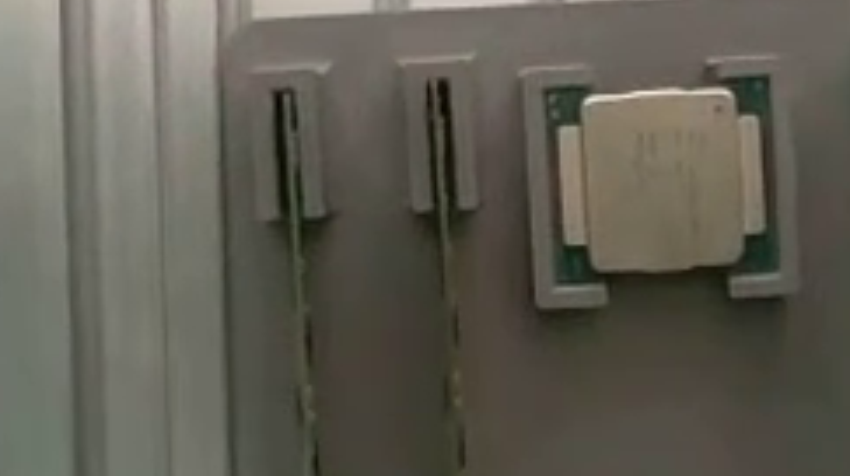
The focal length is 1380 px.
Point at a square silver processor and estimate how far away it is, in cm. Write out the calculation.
Pixel: (666, 162)
Edges: (653, 91), (660, 269)
Size in the image = sqrt((660 - 653)**2 + (269 - 91)**2) = 178 px
Actual size ~ 4.3 cm
Depth = focal length * actual size / size in the image = 1380 * 4.3 / 178 = 33.3 cm
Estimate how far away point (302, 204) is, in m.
0.32
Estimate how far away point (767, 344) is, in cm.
34.7
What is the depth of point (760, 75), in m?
0.34
